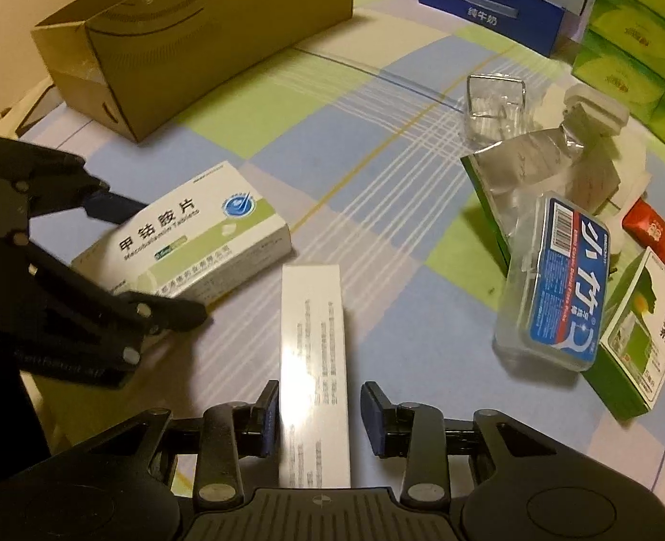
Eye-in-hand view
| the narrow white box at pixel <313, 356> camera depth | 0.122 meters |
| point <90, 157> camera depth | 0.249 meters |
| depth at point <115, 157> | 0.246 meters |
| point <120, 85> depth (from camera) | 0.221 meters |
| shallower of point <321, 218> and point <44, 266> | point <44, 266> |
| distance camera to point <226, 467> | 0.062 meters |
